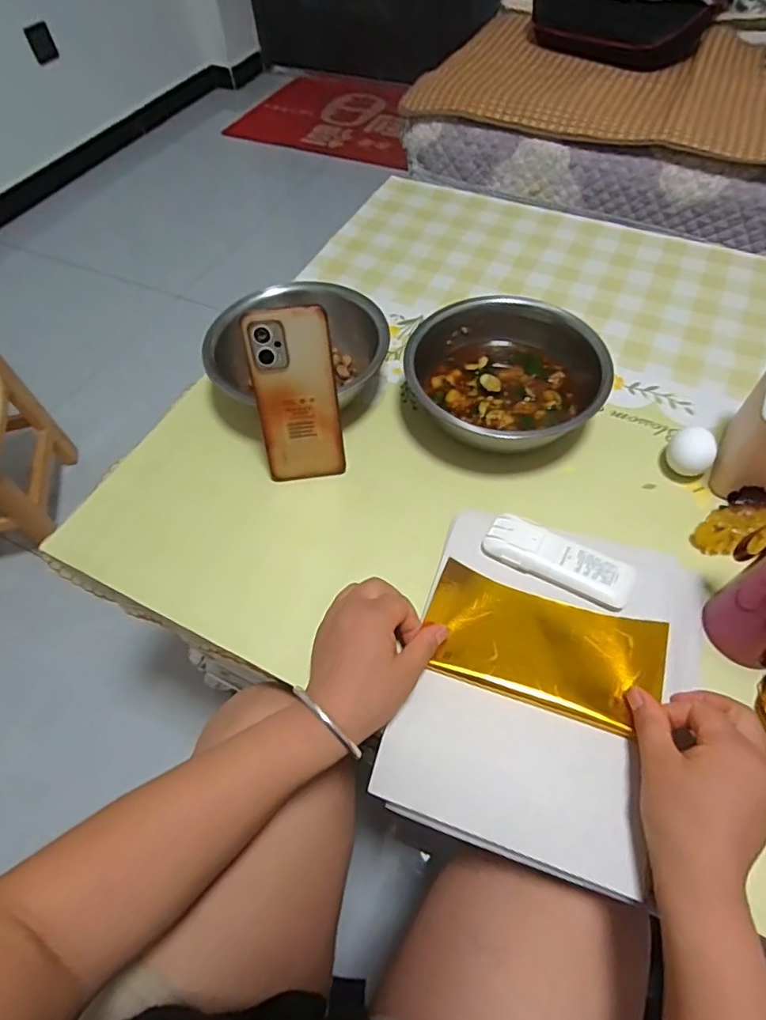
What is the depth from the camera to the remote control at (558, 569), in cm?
46.6
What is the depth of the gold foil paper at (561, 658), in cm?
42.5
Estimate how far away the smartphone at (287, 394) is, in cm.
50.7
